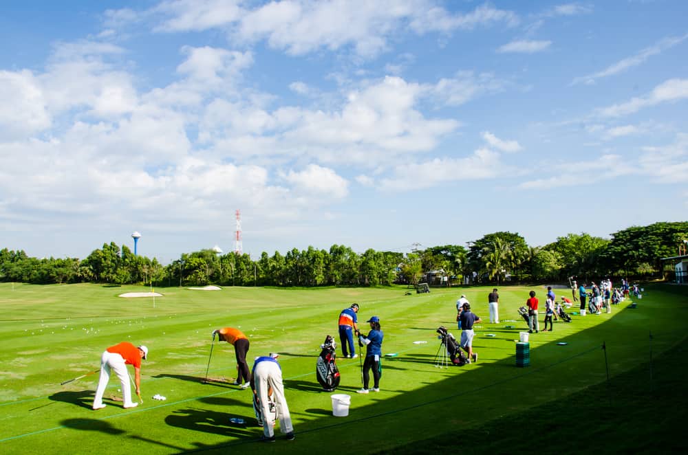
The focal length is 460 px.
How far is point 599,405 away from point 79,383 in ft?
45.8

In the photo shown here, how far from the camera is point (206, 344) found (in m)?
20.3

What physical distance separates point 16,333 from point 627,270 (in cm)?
8583

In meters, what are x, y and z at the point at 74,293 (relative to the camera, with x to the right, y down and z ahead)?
(-36.19, 8.92, 62.19)

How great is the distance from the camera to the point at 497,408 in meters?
11.0

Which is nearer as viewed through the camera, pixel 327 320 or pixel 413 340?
pixel 413 340

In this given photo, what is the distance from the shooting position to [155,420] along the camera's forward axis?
10.5 metres

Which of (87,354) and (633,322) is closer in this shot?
(87,354)

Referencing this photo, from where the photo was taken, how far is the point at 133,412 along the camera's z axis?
36.5 ft

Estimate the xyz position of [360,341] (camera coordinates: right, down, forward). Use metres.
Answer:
(0.46, 3.12, 12.62)

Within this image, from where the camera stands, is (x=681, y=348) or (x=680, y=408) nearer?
(x=680, y=408)

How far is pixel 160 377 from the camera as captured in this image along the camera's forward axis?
14.4m

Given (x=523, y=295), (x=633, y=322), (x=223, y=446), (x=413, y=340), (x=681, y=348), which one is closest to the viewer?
(x=223, y=446)

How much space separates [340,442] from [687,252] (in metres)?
84.5

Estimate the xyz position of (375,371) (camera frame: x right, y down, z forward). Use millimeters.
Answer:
(873, 3934, 12633)

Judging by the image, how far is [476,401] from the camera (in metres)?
11.8

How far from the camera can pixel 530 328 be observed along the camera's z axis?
2328 cm

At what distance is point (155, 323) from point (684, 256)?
61446 mm

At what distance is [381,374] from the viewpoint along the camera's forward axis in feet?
47.9

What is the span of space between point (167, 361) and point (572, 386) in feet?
43.6

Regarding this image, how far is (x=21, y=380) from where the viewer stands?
13.9m

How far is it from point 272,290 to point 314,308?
4213cm

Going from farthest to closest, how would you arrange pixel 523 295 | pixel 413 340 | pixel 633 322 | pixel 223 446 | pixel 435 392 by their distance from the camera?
pixel 523 295 → pixel 633 322 → pixel 413 340 → pixel 435 392 → pixel 223 446
